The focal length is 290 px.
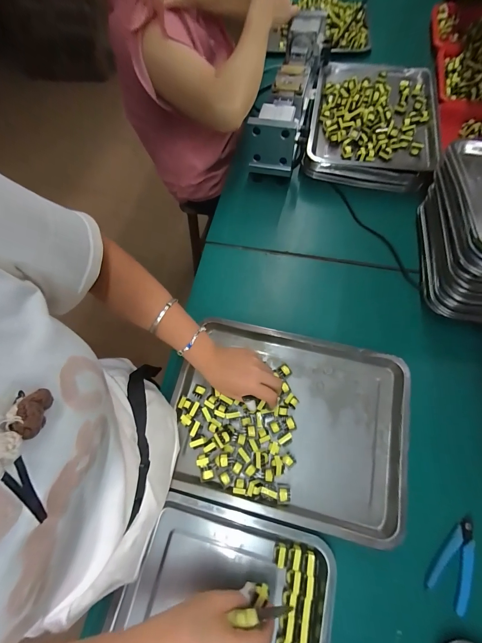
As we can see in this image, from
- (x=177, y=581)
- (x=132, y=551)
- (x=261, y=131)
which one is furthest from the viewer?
(x=261, y=131)

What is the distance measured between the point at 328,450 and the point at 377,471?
79 mm

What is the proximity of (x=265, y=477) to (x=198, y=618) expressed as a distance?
0.179 metres

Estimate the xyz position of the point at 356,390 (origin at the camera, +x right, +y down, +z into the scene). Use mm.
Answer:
(205, 123, 509)

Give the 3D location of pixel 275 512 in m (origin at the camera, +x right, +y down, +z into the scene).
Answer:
(0.051, 0.289, 0.431)

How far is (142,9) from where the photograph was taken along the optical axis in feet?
2.003

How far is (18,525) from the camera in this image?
0.178m

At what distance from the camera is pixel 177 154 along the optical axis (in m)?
0.873

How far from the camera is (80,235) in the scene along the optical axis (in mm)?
301

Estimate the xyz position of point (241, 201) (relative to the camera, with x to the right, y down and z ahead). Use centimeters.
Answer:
(0.2, -35.9, 86.7)

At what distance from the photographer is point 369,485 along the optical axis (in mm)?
453

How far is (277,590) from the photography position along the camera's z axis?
0.405 metres

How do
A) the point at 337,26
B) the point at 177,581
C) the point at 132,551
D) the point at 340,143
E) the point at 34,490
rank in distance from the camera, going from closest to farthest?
the point at 34,490
the point at 132,551
the point at 177,581
the point at 340,143
the point at 337,26

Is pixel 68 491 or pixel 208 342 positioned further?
pixel 208 342

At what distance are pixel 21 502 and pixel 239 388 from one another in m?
0.274

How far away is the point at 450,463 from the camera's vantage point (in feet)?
1.740

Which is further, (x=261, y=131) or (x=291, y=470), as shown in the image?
(x=261, y=131)

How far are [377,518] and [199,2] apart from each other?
42.78 inches

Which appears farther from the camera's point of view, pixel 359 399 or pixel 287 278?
pixel 287 278

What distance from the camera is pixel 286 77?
72.6cm

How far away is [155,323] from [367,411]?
0.385 meters

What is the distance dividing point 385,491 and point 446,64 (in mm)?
1100

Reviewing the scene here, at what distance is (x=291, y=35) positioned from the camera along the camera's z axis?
78.5cm
